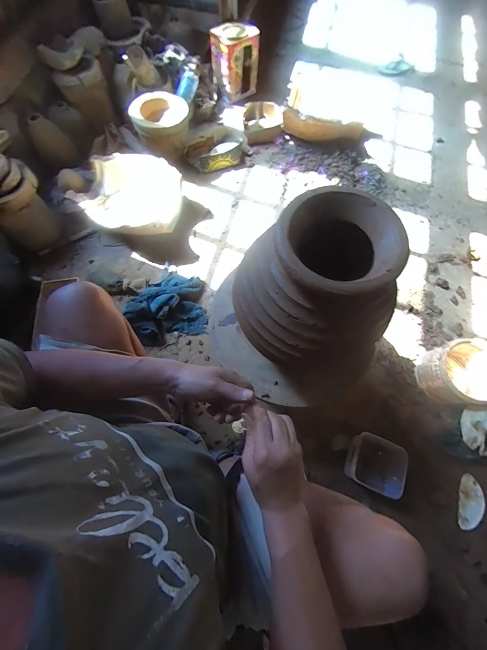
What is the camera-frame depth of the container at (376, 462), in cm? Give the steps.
Edge pixels: (347, 452), (406, 477)
Physical size across the view ≈ 17.8 cm
Apparent size = √((406 - 347)² + (477 - 452)²) = 64 px
Focal length ≈ 270 px
Distance = focal length · physical size / apparent size = 270 · 17.8 / 64 = 75.1 cm
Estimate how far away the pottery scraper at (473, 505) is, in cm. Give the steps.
Edge pixels: (471, 474), (468, 531)
Physical size across the view ≈ 16.0 cm
Apparent size = √((471 - 468)² + (531 - 474)²) = 57 px
Distance = focal length · physical size / apparent size = 270 · 16.0 / 57 = 75.8 cm
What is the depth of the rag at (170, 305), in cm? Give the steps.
Edge pixels: (122, 313), (206, 313)
Physical size across the view ≈ 28.6 cm
Apparent size = 206 - 122 = 84 px
Distance = focal length · physical size / apparent size = 270 · 28.6 / 84 = 91.9 cm
